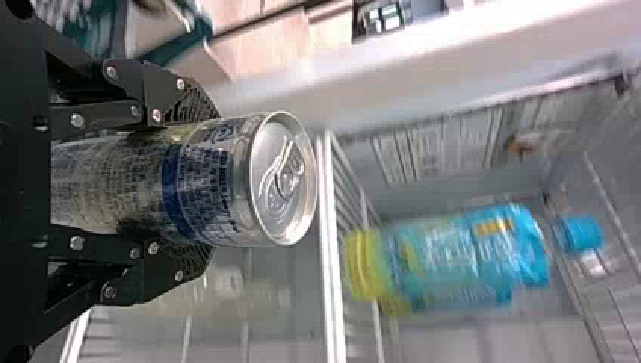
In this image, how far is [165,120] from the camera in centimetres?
14.1

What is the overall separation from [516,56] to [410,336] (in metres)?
0.44

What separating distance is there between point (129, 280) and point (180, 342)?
0.42 meters

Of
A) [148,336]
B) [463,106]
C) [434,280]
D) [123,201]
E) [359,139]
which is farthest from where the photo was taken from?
[148,336]

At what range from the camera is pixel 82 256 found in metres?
0.10

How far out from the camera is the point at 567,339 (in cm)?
46.5

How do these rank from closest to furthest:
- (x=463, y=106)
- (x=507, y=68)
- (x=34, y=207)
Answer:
(x=34, y=207) < (x=507, y=68) < (x=463, y=106)

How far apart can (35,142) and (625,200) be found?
47.2 cm

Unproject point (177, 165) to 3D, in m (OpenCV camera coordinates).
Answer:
(-0.055, -0.005, 0.122)

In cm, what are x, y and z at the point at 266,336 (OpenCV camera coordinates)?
(-11.2, 29.9, 62.3)

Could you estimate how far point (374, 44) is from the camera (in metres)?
0.30

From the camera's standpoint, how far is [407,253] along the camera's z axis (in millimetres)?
276

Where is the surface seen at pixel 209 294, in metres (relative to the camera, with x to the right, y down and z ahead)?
(-0.126, 0.123, 0.353)

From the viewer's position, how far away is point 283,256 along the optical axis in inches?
26.62

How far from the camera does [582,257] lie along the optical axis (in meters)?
0.46

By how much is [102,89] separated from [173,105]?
1.16 inches

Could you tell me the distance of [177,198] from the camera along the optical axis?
0.12 m

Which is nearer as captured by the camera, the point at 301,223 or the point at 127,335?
the point at 301,223

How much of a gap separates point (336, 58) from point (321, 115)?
6.0 cm

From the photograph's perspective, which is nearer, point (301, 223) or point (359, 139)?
point (301, 223)

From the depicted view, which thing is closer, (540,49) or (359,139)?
(540,49)

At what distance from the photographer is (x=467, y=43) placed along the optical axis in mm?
278

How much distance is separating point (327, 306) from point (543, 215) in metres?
0.47
